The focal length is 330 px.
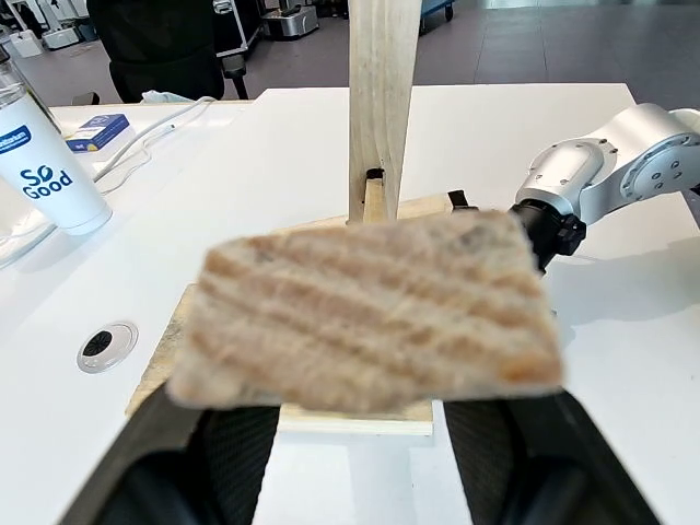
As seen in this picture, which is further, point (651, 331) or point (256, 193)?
point (256, 193)

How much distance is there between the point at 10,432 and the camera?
266mm

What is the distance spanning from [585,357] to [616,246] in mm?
141

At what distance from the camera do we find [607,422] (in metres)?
0.23

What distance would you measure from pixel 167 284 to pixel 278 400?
1.155 feet

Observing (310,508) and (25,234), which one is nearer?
(310,508)

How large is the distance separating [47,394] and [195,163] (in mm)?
366

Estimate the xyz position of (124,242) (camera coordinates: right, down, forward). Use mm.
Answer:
(-287, -54, 408)

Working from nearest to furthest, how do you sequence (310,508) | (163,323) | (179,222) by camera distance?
(310,508), (163,323), (179,222)

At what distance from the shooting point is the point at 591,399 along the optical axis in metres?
0.24

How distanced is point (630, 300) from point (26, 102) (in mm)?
666

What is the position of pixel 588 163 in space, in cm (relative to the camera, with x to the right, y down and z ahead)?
(16.9, -9.0, 24.2)

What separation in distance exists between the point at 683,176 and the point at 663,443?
0.637 feet

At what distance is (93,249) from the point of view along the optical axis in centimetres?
40.5

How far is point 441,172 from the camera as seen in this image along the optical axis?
0.44 meters

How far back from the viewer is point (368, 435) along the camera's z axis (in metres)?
0.24

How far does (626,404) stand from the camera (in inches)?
9.45

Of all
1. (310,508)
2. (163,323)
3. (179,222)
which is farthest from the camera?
(179,222)

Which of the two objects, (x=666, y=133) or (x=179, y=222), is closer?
(x=666, y=133)

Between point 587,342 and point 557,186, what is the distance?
0.13m

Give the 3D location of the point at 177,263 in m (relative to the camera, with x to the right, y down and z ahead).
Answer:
(-0.203, -0.026, 0.375)

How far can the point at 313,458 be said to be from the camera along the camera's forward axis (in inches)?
9.22

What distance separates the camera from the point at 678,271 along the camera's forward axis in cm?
30.8
